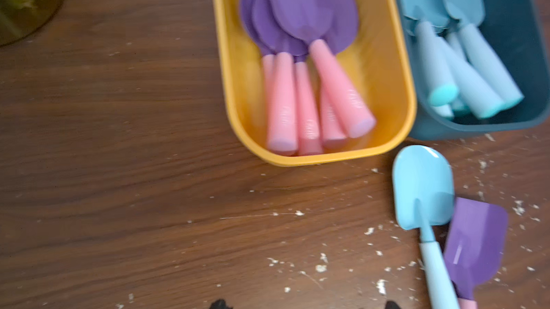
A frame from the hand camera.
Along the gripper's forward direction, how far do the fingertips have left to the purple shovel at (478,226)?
142 mm
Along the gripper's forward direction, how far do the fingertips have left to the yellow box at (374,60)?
217 mm
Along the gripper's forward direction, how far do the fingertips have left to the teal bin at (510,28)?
267 mm
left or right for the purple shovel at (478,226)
right
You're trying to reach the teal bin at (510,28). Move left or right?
right
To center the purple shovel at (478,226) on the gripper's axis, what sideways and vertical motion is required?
right: 199 mm, then down: 88 mm
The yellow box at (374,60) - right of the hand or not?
yes
